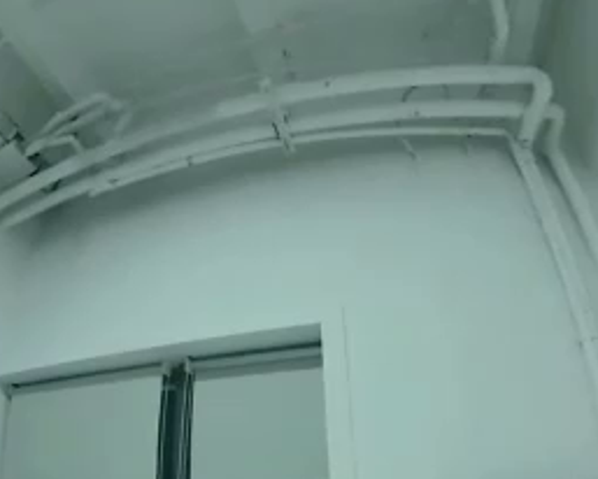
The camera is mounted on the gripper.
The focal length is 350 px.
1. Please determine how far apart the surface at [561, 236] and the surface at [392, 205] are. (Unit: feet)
2.7 ft
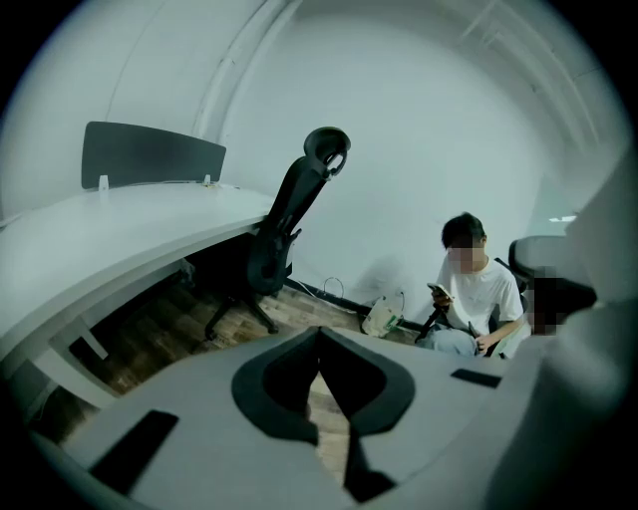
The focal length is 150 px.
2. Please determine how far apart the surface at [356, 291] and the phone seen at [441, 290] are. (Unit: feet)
2.8 ft
